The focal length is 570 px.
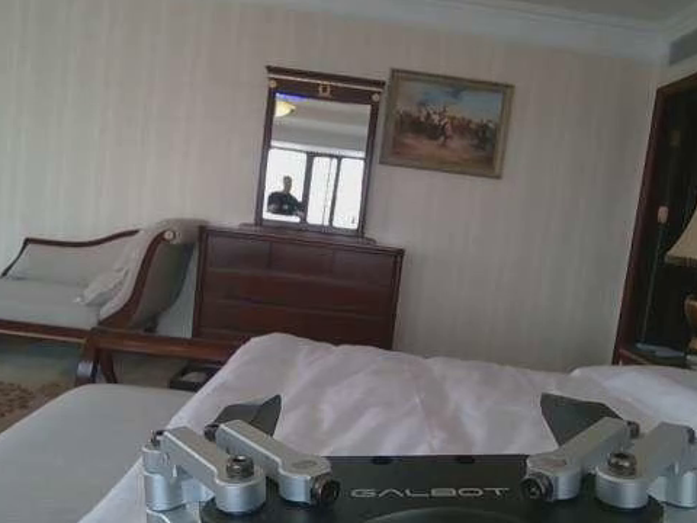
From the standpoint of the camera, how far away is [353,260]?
3282mm

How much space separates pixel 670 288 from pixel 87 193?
377.3 centimetres

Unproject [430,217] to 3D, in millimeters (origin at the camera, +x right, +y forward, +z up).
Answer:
(541, 3740, 289)

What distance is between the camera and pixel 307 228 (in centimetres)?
371.3

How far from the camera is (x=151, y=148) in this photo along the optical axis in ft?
12.125

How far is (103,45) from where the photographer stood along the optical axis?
3.648 metres

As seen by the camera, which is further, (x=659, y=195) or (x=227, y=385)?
(x=659, y=195)

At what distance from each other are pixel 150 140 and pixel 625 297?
3.242m

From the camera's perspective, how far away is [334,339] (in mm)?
3306

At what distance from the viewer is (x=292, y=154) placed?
3.676 metres

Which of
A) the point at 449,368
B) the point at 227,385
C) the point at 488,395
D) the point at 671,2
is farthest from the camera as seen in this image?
the point at 671,2

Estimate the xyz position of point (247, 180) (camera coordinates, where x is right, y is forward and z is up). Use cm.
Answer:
(-63.8, 371.3, 51.2)

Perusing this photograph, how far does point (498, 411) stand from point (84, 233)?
3.205m

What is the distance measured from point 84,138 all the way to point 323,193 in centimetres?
152.4

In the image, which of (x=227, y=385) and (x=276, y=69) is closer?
(x=227, y=385)

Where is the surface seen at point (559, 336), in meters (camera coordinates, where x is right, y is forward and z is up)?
(1.436, 3.797, -0.508)

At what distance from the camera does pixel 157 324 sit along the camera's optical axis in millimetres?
3667

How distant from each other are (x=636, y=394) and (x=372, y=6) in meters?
2.940

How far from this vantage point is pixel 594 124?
3701 millimetres

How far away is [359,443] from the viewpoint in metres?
1.026

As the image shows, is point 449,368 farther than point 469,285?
No

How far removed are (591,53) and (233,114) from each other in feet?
7.723

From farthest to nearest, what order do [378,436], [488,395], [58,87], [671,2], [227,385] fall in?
[58,87], [671,2], [488,395], [227,385], [378,436]
